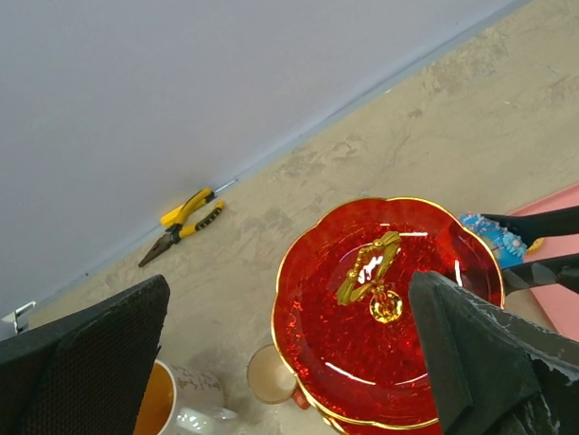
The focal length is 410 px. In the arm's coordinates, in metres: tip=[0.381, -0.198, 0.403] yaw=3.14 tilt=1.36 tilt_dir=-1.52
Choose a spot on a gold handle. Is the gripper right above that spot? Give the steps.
Gold handle: at (385, 304)
Where the gripper would land: (360, 356)
Error right in the picture ≈ 0.020 m
Error up in the picture ≈ 0.035 m
Picture right, in the arm's axes = (cos(yaw), sin(yaw)) = (cos(3.14), sin(3.14)) = (-1.000, 0.002)
Picture up, in the arm's axes = (-sin(yaw), cos(yaw)) = (-0.002, -1.000)
Move = error right × picture right + error up × picture up = 0.020 × (-1.000, 0.002) + 0.035 × (-0.002, -1.000) = (-0.020, -0.035) m
Goal = tip + move = (0.381, -0.198) + (-0.020, -0.035) = (0.361, -0.233) m
Distance to move = √((-0.020)² + (-0.035)²) = 0.040 m
Lined up (within 0.02 m)? 0.040 ≥ 0.02, so no
